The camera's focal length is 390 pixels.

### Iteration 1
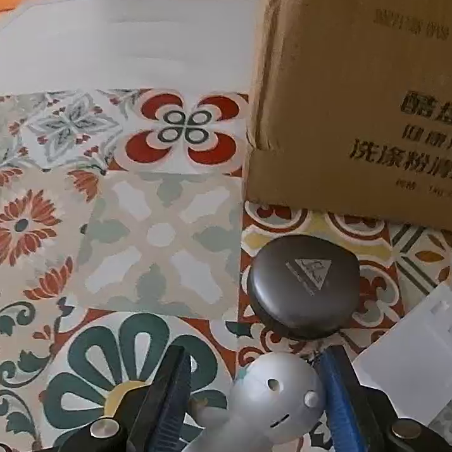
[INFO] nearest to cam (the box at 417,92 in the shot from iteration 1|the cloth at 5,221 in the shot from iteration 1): The box.
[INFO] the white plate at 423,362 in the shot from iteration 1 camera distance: 17.1 centimetres.

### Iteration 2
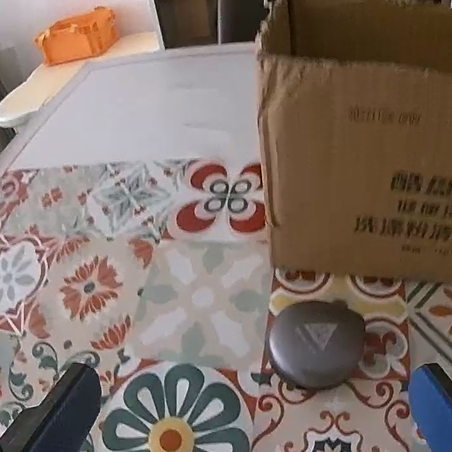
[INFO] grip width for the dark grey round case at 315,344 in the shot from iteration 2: 5.5 centimetres.
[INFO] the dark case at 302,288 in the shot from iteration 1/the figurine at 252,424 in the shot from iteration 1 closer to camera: The figurine.
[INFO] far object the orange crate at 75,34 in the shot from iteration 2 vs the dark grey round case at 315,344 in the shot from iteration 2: The orange crate.
